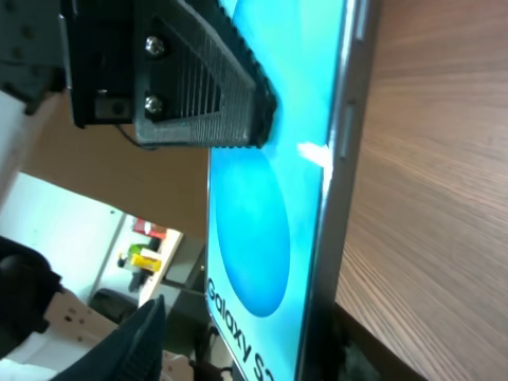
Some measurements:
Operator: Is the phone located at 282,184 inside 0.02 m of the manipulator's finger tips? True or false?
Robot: false
